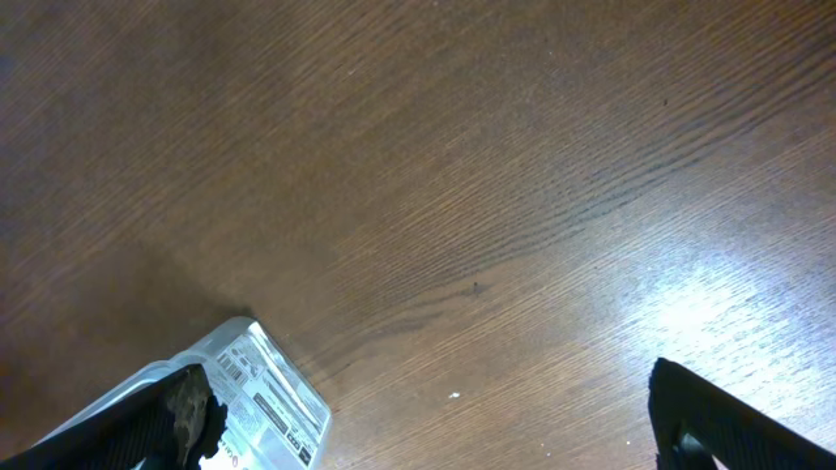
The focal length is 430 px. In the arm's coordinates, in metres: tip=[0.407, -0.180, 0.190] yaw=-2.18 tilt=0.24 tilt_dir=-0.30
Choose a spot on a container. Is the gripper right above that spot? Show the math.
Container: at (274, 436)
Where the gripper would land: (437, 227)
Offset right in the image ≈ -0.094 m
Offset up in the image ≈ -0.117 m
Image right, in the arm's axes = (cos(yaw), sin(yaw)) = (cos(-2.18), sin(-2.18)) = (-0.572, -0.820)
Image up, in the arm's axes = (-sin(yaw), cos(yaw)) = (0.820, -0.572)
Move = offset right · image right + offset up · image up = -0.094 · (-0.572, -0.820) + (-0.117) · (0.820, -0.572) = (-0.042, 0.144) m
New position = tip + move = (0.407, -0.180) + (-0.042, 0.144) = (0.365, -0.036) m
Length of the move = √((-0.042)² + 0.144²) = 0.150 m
Lined up (within 0.02 m)? 0.150 ≥ 0.02, so no
